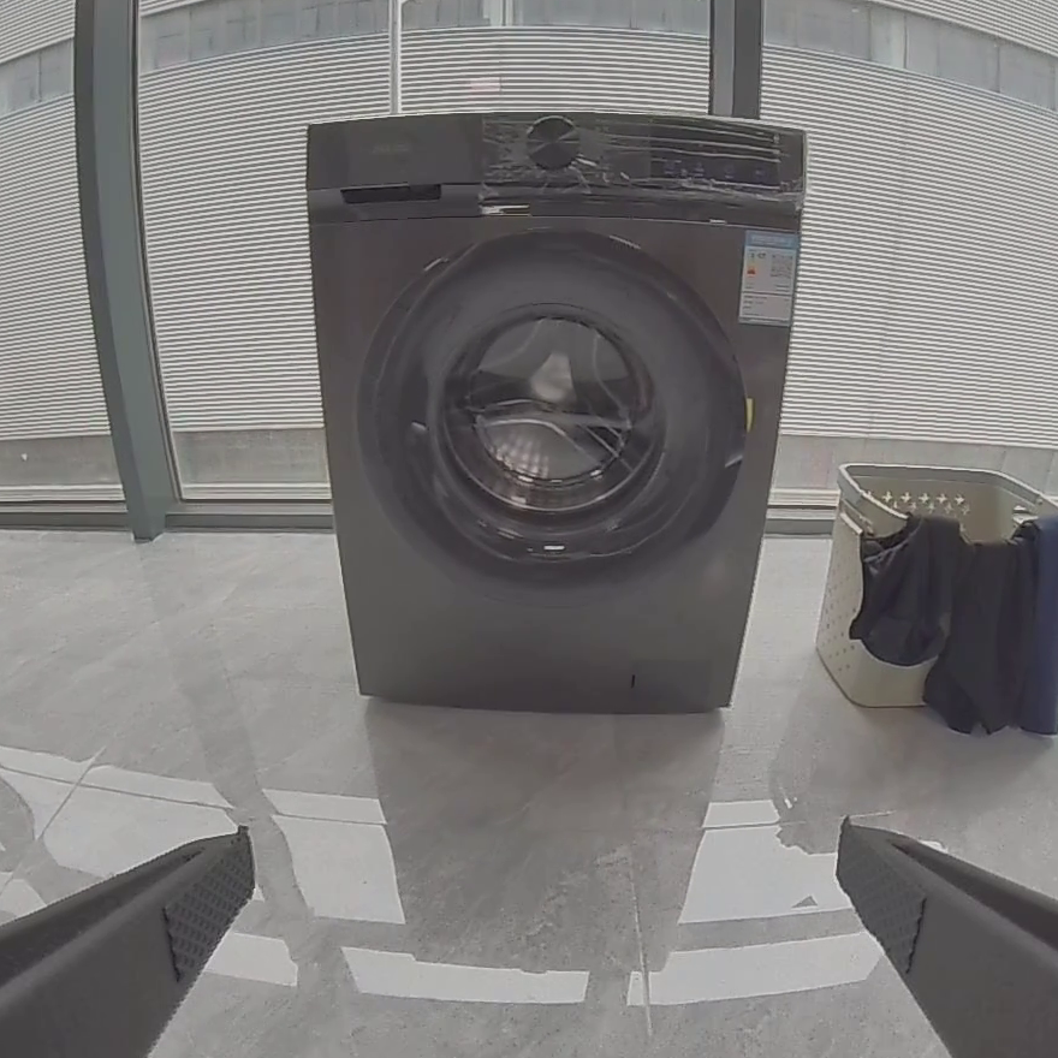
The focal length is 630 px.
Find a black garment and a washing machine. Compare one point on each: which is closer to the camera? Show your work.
Black garment: pixel (913, 563), depth ~ 77.6 cm
Washing machine: pixel (552, 299), depth ~ 69.5 cm
Compare the depths: 69.5 < 77.6
Closer: washing machine
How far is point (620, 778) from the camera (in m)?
0.834
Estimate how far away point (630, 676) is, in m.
0.914
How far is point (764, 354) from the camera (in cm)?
71.2
